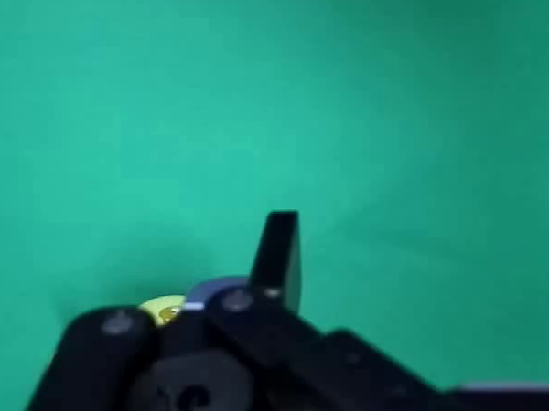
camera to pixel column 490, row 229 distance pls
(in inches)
About 21.1in.
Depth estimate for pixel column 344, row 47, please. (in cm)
About 49.5cm from the camera.
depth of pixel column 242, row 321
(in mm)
It's 112mm away.
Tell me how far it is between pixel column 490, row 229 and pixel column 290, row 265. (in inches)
They're about 17.2in apart.
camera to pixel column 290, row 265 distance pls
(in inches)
Somewhere near 5.3in.
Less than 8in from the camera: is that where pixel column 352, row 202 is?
no
